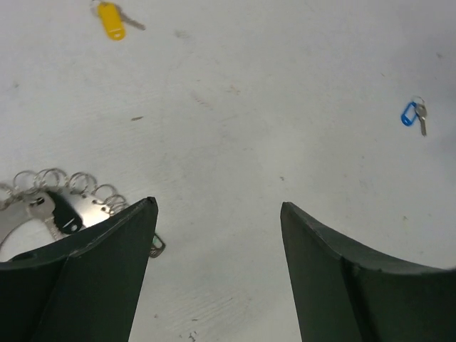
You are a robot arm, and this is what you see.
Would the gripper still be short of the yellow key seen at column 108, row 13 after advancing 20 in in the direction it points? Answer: no
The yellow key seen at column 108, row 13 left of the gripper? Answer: yes
